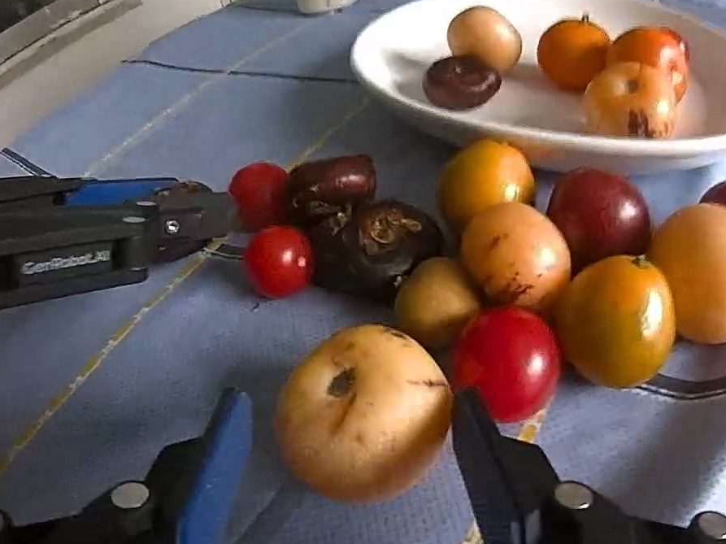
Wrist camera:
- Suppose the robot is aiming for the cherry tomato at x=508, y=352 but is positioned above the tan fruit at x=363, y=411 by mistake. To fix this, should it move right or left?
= right
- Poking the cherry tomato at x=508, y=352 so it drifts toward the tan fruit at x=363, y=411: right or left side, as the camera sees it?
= right
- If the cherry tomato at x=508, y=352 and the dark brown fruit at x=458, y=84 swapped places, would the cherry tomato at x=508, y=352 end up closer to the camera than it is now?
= no
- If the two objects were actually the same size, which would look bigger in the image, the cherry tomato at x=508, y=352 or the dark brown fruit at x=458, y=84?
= the cherry tomato
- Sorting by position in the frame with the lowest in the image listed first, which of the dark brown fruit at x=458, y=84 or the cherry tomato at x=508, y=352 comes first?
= the cherry tomato
